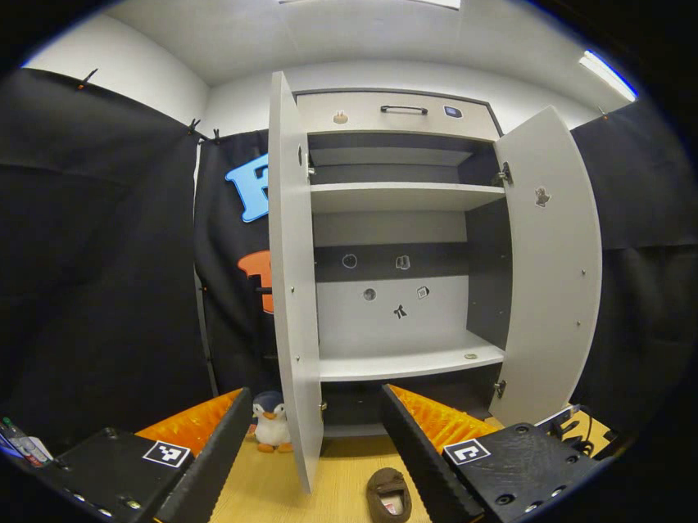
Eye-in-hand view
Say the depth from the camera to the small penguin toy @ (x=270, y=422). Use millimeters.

544 mm

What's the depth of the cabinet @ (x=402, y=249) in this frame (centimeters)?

78.5 cm

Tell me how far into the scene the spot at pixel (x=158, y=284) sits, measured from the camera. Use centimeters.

69.3 cm

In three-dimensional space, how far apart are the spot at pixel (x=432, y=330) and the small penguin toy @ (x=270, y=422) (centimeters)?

57.7 cm

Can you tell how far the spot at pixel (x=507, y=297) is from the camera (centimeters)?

54.5 cm

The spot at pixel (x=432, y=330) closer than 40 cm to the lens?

no

